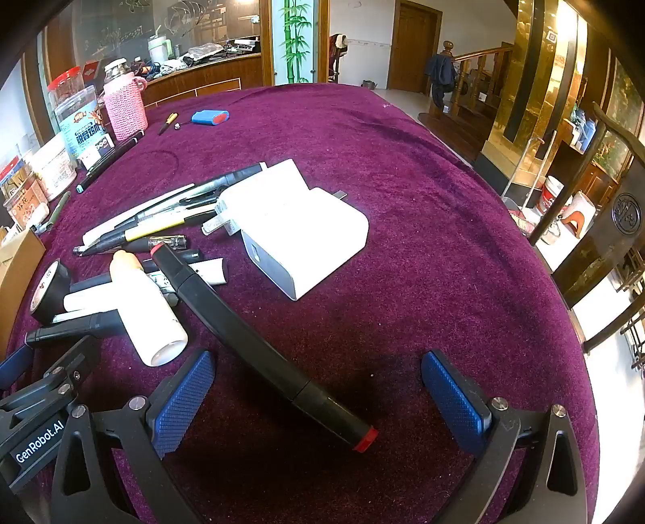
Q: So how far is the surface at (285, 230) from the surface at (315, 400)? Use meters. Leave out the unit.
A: 0.081
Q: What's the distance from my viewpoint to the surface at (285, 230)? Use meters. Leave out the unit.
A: 0.124
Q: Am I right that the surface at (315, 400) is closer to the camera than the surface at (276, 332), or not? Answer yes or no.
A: Yes
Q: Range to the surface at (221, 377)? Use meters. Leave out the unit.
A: 0.106
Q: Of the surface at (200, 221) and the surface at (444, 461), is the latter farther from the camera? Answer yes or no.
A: No
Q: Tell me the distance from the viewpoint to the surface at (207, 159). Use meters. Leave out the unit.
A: 0.234
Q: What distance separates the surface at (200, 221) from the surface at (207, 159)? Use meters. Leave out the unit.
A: 0.119
